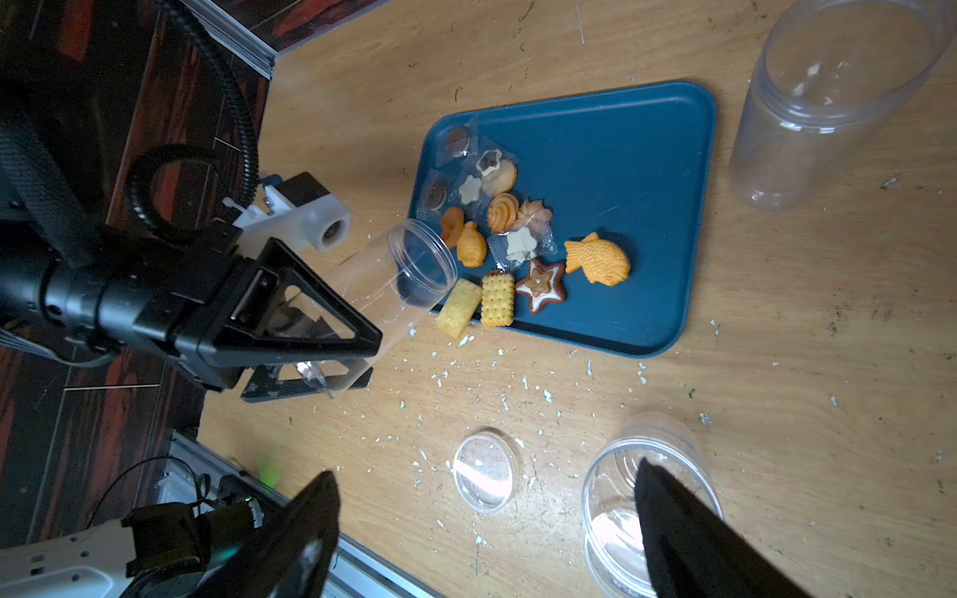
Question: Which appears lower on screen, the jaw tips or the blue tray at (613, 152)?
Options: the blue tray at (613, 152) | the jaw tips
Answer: the jaw tips

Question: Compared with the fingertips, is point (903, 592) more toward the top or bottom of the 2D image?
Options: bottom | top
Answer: bottom

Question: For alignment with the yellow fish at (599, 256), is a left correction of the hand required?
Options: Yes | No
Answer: No

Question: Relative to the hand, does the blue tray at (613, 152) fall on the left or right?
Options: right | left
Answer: right

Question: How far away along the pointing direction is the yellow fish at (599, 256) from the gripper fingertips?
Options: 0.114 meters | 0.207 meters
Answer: 0.207 meters

